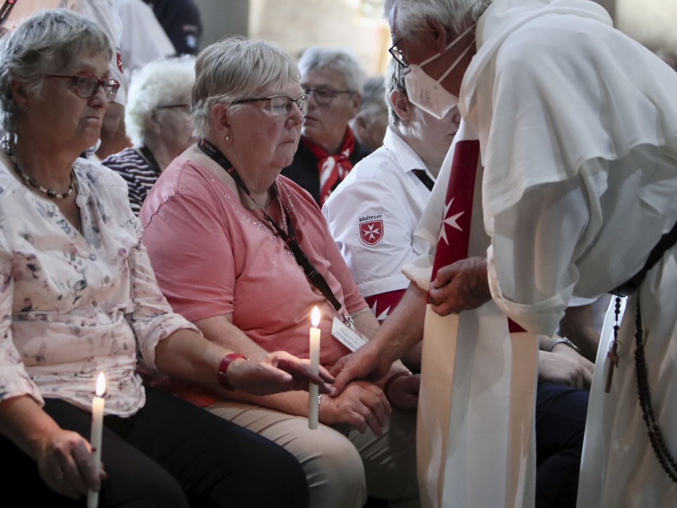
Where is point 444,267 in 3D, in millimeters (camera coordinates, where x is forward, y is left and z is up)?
(2562, -265, -34)

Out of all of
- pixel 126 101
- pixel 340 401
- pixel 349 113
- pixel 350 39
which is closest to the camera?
pixel 340 401

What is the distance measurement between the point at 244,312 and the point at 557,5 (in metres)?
1.12

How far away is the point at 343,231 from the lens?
331 cm

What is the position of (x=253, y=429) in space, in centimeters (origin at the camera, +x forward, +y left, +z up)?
(255, 21, -44)

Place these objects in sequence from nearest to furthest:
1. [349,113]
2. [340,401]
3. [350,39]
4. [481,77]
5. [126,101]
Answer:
[481,77] < [340,401] < [126,101] < [349,113] < [350,39]

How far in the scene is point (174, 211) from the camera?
270 centimetres

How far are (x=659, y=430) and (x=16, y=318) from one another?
4.73 feet

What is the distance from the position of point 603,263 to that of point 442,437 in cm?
66

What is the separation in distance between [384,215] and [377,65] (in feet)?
20.8

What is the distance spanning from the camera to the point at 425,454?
265 cm

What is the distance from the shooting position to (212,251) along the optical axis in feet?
8.78

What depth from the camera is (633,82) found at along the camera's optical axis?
2.19 metres

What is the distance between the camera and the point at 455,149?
2583 mm

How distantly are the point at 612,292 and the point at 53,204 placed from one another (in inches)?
51.2

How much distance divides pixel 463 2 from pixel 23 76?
1.02m

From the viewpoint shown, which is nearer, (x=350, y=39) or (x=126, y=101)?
(x=126, y=101)

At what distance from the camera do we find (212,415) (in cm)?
241

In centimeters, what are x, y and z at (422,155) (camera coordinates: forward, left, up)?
(346, -28, 33)

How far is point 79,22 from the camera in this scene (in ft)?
7.77

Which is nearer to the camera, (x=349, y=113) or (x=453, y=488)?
(x=453, y=488)

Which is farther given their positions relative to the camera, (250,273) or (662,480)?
(250,273)

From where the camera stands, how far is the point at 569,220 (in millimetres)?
2157
